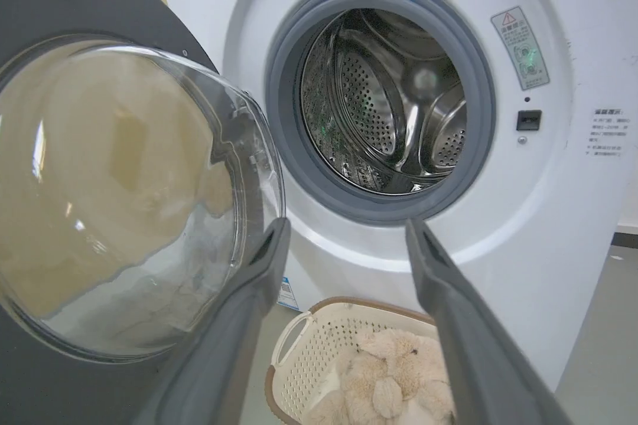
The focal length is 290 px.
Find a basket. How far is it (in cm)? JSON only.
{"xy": [344, 316], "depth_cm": 57.6}
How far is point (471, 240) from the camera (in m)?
0.41
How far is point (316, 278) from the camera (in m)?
0.60
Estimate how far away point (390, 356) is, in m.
0.46
